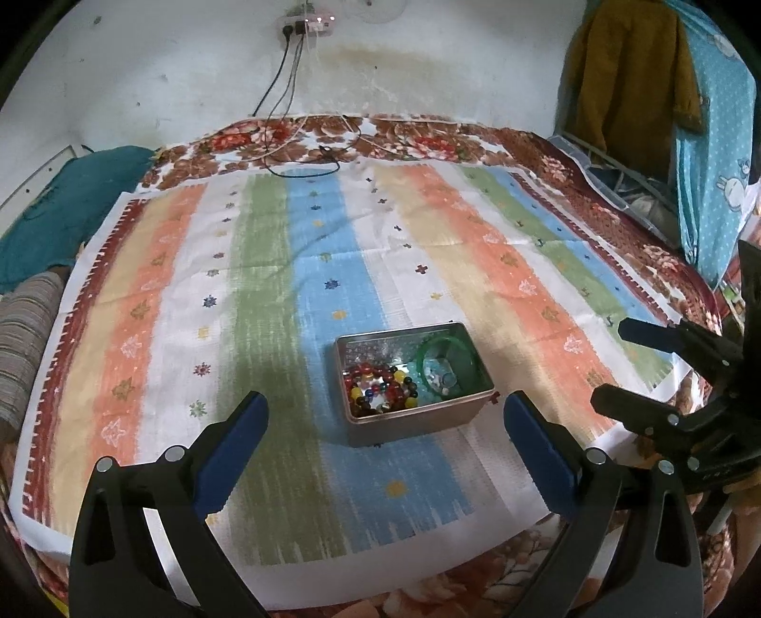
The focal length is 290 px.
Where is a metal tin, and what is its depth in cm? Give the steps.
Pixel: (384, 346)
Endpoints: (406, 328), (423, 433)
Apparent size = sqrt((423 - 406)^2 + (433 - 328)^2) = 106 px
Real size: about 11.0 cm
Distance = focal length * real size / apparent size = 290 * 11.0 / 106 = 30.1 cm
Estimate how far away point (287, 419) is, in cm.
27.7
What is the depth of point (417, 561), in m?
0.18
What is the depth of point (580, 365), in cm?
36.5
